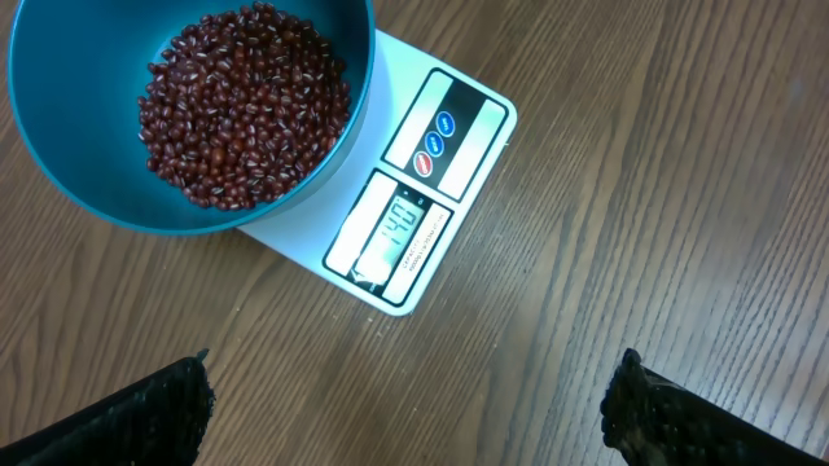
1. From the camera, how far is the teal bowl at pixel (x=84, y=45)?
approximately 21.3 centimetres
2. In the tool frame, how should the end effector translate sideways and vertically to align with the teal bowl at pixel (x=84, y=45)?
17.0 centimetres left, 6.5 centimetres up
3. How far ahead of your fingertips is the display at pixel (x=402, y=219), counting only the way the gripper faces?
approximately 16.2 centimetres
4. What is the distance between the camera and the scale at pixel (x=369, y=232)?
approximately 25.4 centimetres
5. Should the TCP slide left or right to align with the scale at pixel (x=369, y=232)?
left
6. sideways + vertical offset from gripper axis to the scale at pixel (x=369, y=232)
2.8 centimetres left, 3.8 centimetres down
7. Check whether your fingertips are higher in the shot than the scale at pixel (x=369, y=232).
no
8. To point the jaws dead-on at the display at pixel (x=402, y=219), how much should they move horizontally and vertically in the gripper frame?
0.8 centimetres left, 3.2 centimetres down
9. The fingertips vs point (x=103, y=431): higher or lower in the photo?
higher
